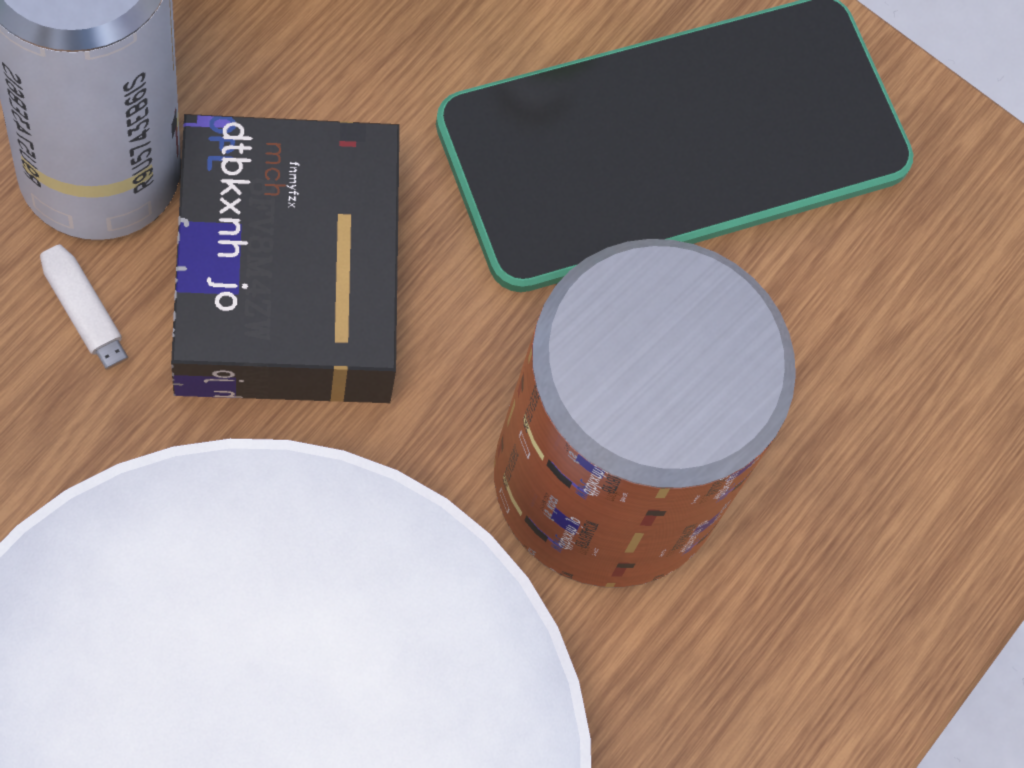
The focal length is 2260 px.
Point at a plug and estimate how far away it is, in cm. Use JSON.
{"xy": [83, 306], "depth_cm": 71.9}
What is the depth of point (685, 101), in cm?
76.8
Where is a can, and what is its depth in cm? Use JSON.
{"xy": [641, 410], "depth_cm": 61.6}
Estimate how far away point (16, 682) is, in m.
0.661
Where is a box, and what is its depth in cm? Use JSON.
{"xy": [286, 260], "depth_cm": 70.6}
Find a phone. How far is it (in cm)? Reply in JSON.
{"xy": [672, 140], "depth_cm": 76.2}
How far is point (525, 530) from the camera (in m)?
0.697
